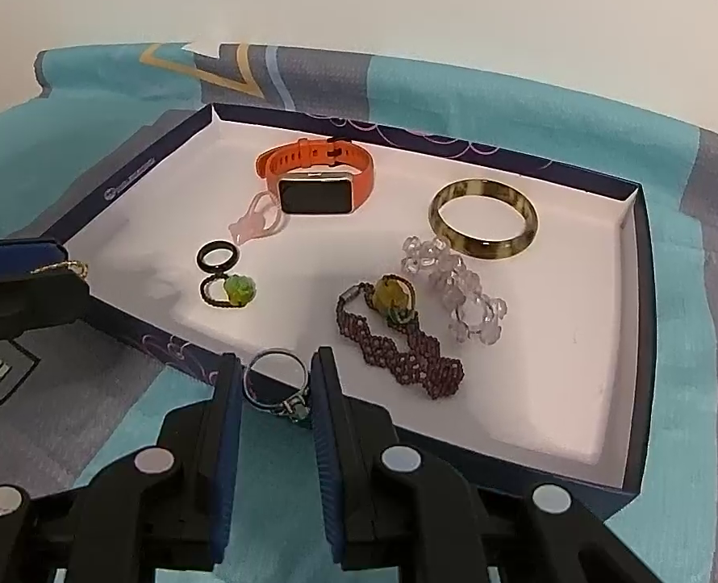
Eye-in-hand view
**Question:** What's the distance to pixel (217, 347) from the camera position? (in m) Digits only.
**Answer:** 0.219

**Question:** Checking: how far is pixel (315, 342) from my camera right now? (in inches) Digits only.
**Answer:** 8.7

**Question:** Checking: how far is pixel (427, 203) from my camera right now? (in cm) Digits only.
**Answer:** 28.6

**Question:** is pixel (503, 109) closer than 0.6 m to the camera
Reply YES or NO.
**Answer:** YES

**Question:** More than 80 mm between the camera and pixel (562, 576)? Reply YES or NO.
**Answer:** NO

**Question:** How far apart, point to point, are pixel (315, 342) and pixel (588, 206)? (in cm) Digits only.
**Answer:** 18.1

